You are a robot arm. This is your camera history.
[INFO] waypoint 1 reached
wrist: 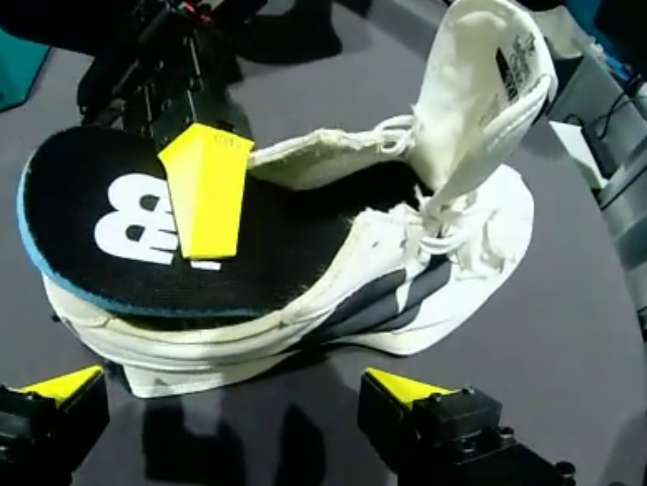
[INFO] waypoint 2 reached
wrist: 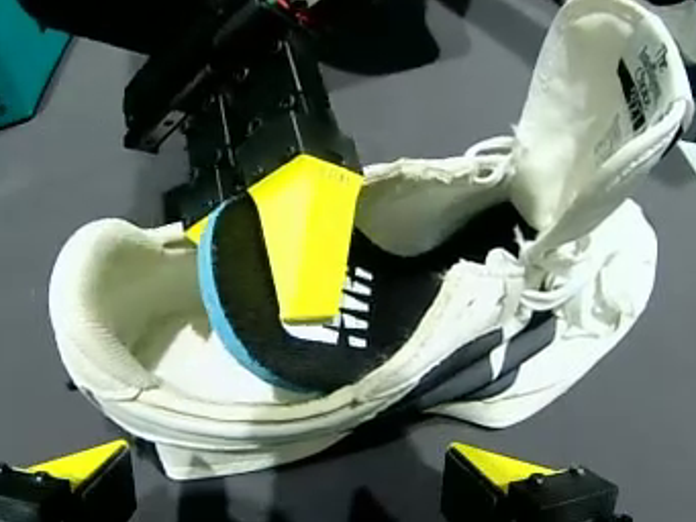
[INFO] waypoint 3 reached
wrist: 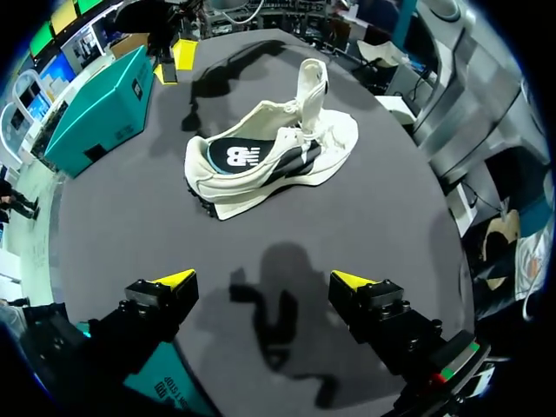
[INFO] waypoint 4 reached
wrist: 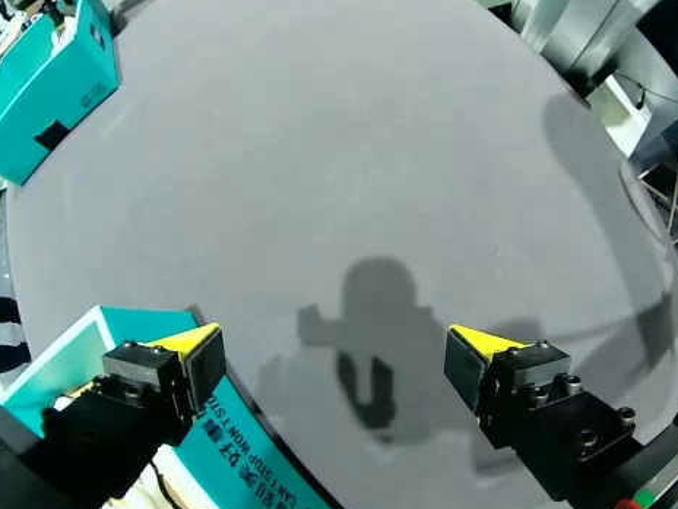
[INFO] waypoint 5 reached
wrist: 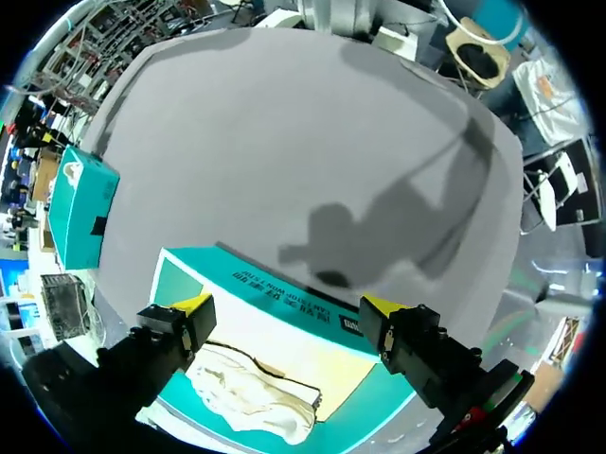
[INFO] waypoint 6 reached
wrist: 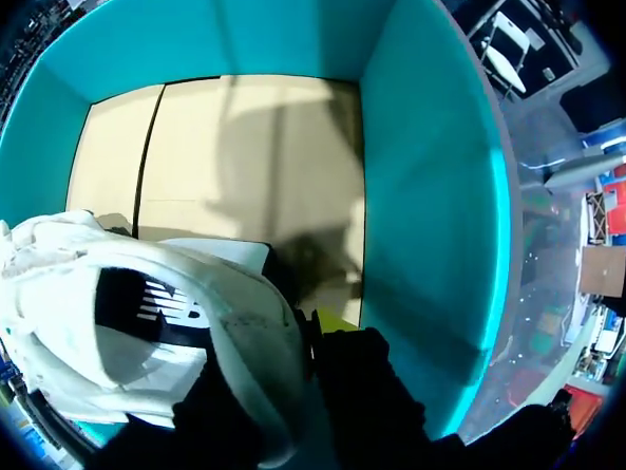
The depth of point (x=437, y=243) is 3.6 in.
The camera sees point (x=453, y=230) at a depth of 3.2 in.
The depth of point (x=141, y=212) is 6.4 in.
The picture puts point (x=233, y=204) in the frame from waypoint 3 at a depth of 9.7 in.
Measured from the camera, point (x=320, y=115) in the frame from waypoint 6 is 7.3 in away.
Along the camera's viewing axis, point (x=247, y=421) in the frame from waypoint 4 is 10.2 in out.
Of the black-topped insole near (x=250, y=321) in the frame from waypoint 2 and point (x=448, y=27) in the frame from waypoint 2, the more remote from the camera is point (x=448, y=27) in the frame from waypoint 2.
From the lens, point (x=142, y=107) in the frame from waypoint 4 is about 13.9 in away.
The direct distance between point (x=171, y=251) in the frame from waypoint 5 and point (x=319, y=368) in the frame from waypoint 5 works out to 12.4 in.
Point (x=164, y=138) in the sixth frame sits 6.6 in from the camera.
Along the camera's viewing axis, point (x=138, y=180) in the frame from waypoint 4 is 13.1 in out.
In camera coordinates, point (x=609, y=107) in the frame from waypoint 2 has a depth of 3.7 in.
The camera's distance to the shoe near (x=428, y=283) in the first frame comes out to 6.3 in.
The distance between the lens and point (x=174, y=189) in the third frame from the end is 12.9 in.
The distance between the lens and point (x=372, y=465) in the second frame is 7.0 in.
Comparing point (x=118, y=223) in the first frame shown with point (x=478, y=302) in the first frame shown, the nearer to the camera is point (x=118, y=223) in the first frame shown.
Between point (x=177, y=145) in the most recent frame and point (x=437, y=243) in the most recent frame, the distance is 8.6 in.
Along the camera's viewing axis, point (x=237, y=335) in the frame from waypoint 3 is 8.1 in out.
